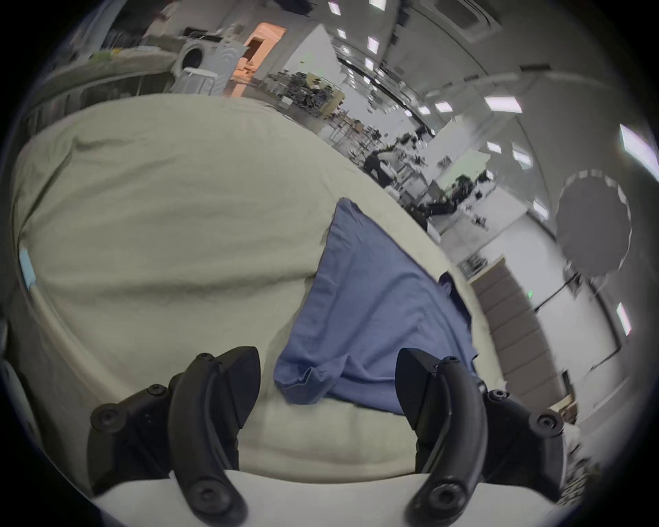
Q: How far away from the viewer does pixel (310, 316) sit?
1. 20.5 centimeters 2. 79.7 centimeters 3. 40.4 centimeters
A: 1.
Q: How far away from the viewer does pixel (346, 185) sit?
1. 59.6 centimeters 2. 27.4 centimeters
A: 1.
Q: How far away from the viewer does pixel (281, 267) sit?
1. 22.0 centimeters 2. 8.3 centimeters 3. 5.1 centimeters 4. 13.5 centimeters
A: 1.
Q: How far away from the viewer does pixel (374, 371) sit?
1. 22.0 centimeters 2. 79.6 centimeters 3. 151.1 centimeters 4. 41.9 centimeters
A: 1.
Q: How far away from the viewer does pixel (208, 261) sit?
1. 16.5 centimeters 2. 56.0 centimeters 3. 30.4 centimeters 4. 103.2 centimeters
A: 1.
